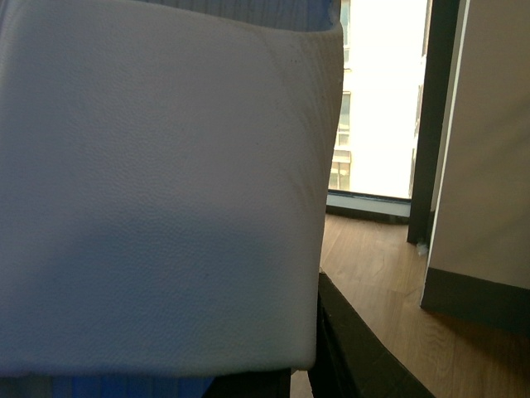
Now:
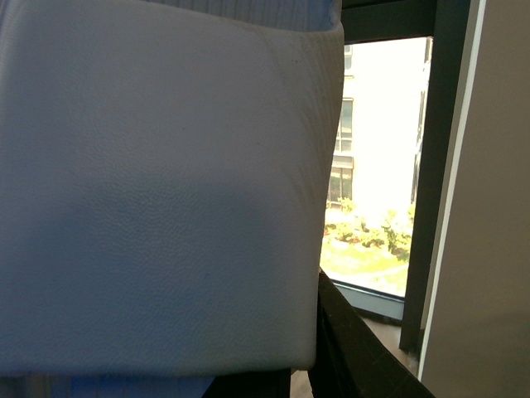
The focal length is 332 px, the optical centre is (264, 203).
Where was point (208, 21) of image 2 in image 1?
moved
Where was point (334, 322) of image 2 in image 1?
on the gripper
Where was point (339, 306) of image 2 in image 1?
on the gripper
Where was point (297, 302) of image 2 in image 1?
on the gripper
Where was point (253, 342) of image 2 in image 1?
on the gripper
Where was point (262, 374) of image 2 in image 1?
on the gripper
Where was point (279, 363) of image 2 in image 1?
on the gripper
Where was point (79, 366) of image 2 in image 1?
on the gripper
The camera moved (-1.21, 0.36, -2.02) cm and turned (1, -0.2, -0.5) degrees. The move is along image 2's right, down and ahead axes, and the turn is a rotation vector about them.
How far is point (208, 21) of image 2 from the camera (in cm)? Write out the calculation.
Same point in image 1: it moved, so can't triangulate
Estimated depth ≈ 6.7 cm
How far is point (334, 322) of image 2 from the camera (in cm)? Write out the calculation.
Same point in image 1: it moves with the camera, so can't triangulate
Estimated depth ≈ 7.1 cm
